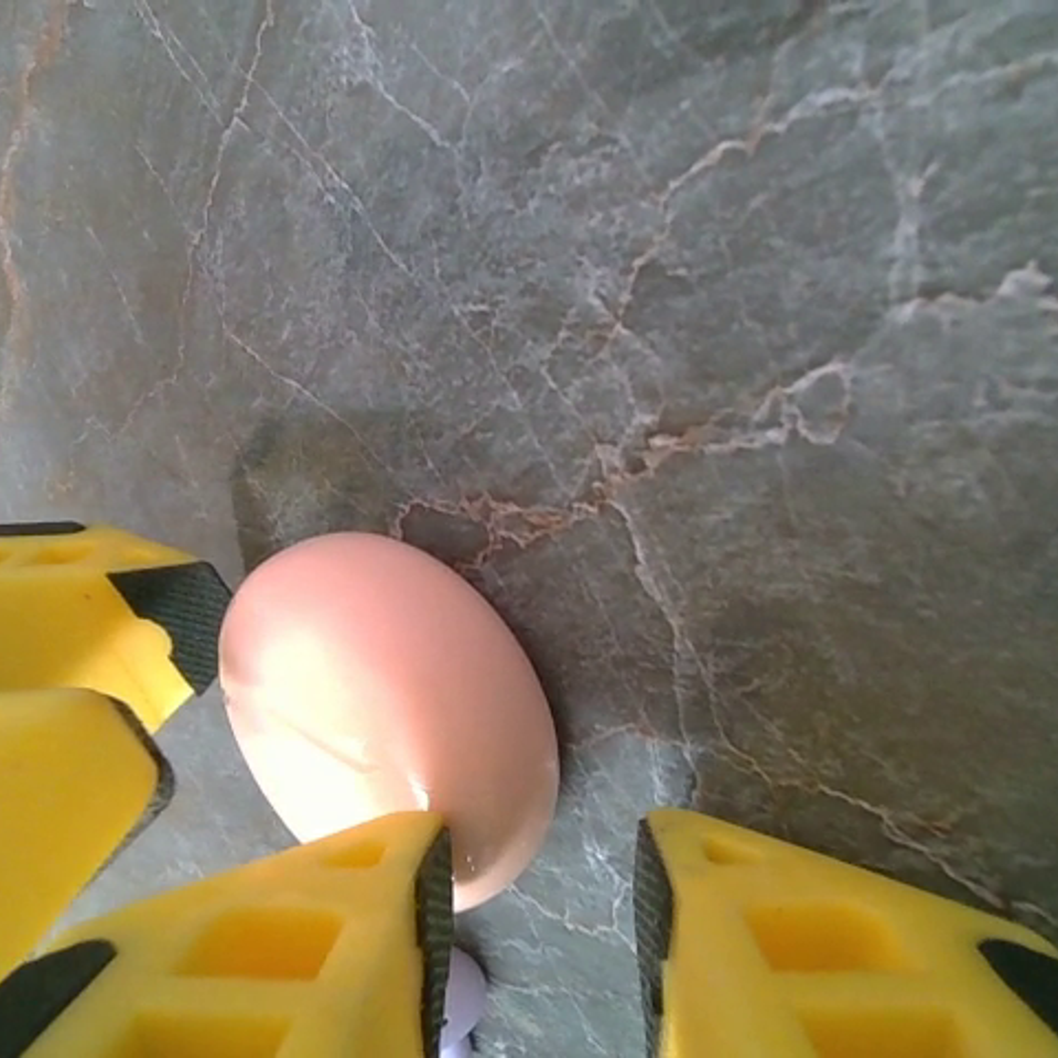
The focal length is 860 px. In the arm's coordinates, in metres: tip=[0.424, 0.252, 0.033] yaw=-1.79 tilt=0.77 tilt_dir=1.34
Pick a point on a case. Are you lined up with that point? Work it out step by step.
Case: pixel (389, 706)
Where the gripper would land, going straight down: (611, 791)
Offset right in the picture ≈ -0.017 m
Offset up in the picture ≈ 0.014 m
Picture right, in the arm's axes = (cos(yaw), sin(yaw)) = (cos(-1.79), sin(-1.79)) = (-0.217, -0.976)
Picture up, in the arm's axes = (-sin(yaw), cos(yaw)) = (0.976, -0.217)
Move = offset right × picture right + offset up × picture up = -0.017 × (-0.217, -0.976) + 0.014 × (0.976, -0.217) = (0.017, 0.014) m
Goal = tip + move = (0.424, 0.252) + (0.017, 0.014) = (0.441, 0.266) m
Length of the move = √(0.017² + 0.014²) = 0.022 m
Lined up (within 0.02 m)? 0.022 ≥ 0.02, so no
